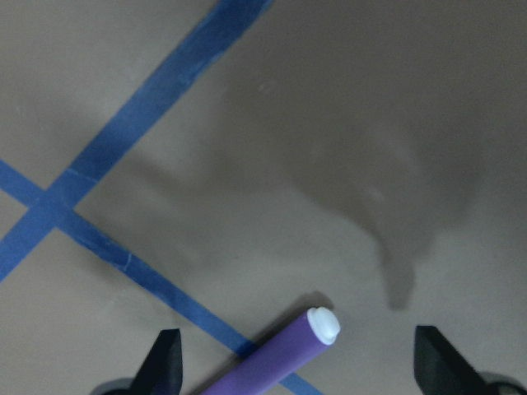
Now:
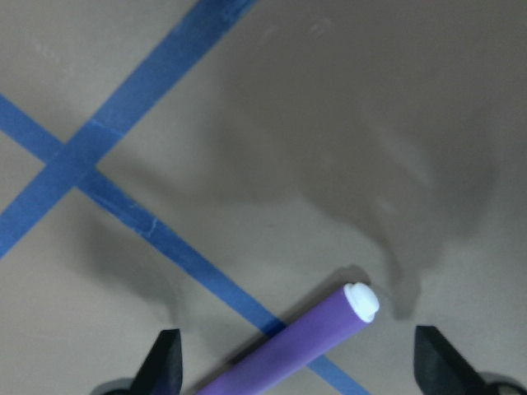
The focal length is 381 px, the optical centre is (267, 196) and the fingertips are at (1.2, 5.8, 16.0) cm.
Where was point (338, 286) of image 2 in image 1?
[302, 310]
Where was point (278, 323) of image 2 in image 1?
[251, 345]
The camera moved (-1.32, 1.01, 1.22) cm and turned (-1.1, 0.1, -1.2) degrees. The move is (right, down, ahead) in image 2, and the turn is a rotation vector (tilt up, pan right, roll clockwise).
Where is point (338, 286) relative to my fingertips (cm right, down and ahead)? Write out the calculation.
In image 1: (302, 310)
Lens distortion: small
Without the rotation = (302, 310) rotated by (1.1, -0.1, 1.2) degrees = (299, 303)
Parallax in x = 299 - 338 = -39 px
Pixels from centre = 299 - 267 = 32 px
Depth = (focal length * move right - pixels from centre * move ahead) / parallax = (381 * (-1.32) - 32 * 1.22) / (-39) = (-502.92 - 39.04) / (-39) = -541.96 / (-39) = 13.9 cm
Right of the camera = (x - centre x) * depth / focal length = (338 - 267) * 13.9 / 381 = 2.6 cm
Down from the camera = (y - centre y) * depth / focal length = (286 - 196) * 13.9 / 381 = 3.3 cm
Offset = (right, down, depth) - fingertips = (2.6, 3.3, 13.9) - (1.2, 5.8, 16.0) = (1.4, -2.5, -2.1) cm
Would closing now pinch that exact spot? no
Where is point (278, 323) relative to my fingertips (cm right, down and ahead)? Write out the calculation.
In image 1: (251, 345)
Lens distortion: small
Without the rotation = (251, 345) rotated by (1.1, -0.1, 1.2) degrees = (247, 336)
Parallax in x = 247 - 278 = -31 px
Pixels from centre = 247 - 267 = -20 px
Depth = (focal length * move right - pixels from centre * move ahead) / parallax = (381 * (-1.32) - (-20) * 1.22) / (-31) = (-502.92 - (-24.4)) / (-31) = -478.52 / (-31) = 15.4 cm
Right of the camera = (x - centre x) * depth / focal length = (278 - 267) * 15.4 / 381 = 0.4 cm
Down from the camera = (y - centre y) * depth / focal length = (323 - 196) * 15.4 / 381 = 5.1 cm
Offset = (right, down, depth) - fingertips = (0.4, 5.1, 15.4) - (1.2, 5.8, 16.0) = (-0.8, -0.7, -0.6) cm
Would closing now pinch that exact spot? yes
